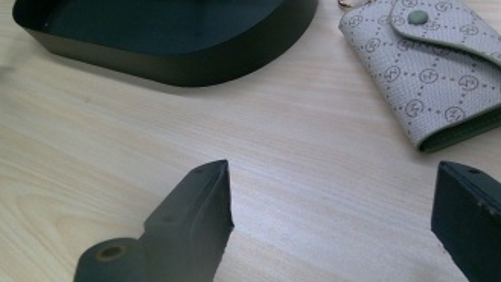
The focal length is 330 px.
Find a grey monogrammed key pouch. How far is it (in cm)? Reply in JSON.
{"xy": [459, 83], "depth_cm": 15.1}
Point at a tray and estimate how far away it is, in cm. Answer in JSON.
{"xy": [185, 32], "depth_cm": 25.7}
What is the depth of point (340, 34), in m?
0.217
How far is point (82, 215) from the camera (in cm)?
18.8
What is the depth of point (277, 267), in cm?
14.7
